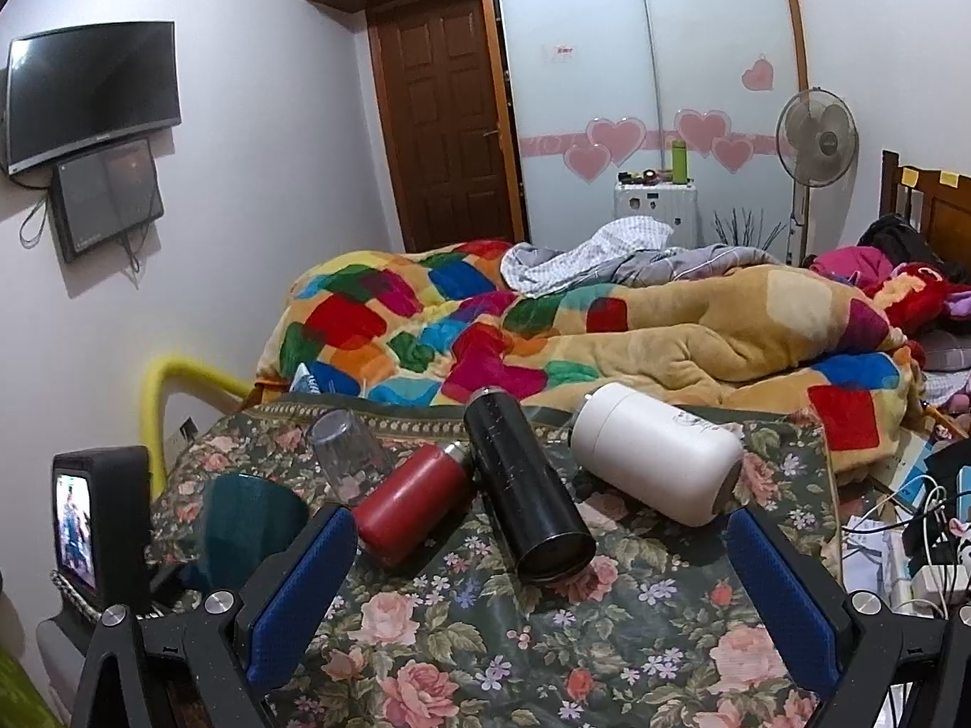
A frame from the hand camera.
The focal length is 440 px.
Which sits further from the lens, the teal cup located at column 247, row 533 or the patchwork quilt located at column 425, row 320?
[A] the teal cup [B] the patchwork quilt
B

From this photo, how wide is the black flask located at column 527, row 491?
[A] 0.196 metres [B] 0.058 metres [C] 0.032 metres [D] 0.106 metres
B

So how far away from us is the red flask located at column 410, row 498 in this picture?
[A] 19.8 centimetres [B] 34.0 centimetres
B

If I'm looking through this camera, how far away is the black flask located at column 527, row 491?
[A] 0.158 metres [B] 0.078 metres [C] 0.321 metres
C

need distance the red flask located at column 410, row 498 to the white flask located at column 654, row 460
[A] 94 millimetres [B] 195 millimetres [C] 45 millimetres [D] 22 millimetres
B

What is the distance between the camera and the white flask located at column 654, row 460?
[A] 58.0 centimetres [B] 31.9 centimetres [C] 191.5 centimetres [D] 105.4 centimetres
B

